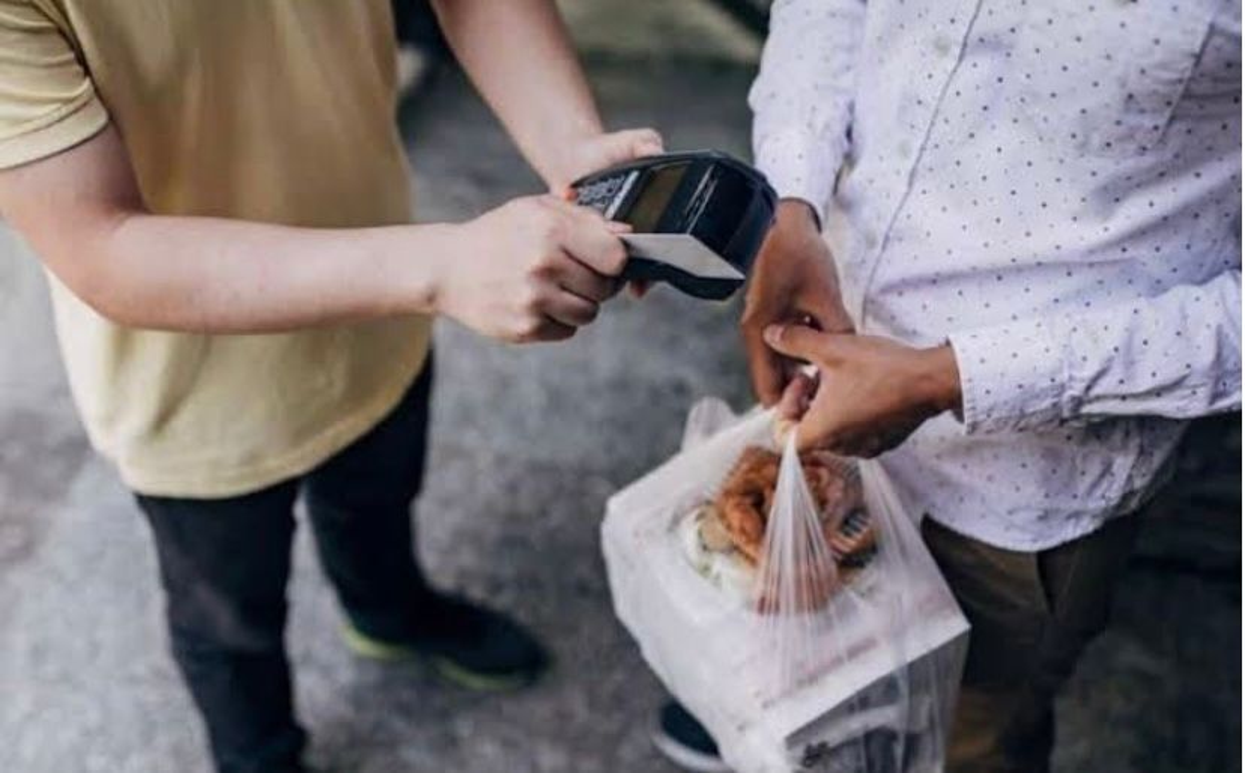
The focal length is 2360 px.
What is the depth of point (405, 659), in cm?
280.7
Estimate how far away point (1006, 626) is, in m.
2.222
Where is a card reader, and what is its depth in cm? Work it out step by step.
Location: (686, 218)
Edge pixels: (572, 185), (763, 239)
Span in the image = √((763 − 572)² + (239 − 185)²) = 198 px
True span ≈ 15.4 cm
Depth = focal length × true span / span in the image = 2360 × 15.4 / 198 = 183.6 cm
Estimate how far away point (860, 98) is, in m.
2.094
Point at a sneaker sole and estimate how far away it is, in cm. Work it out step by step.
Location: (436, 662)
Edge pixels: (342, 638), (525, 686)
Span in the image = √((525 − 342)² + (686 − 638)²) = 189 px
True span ≈ 22.4 cm
Depth = focal length × true span / span in the image = 2360 × 22.4 / 189 = 279.7 cm
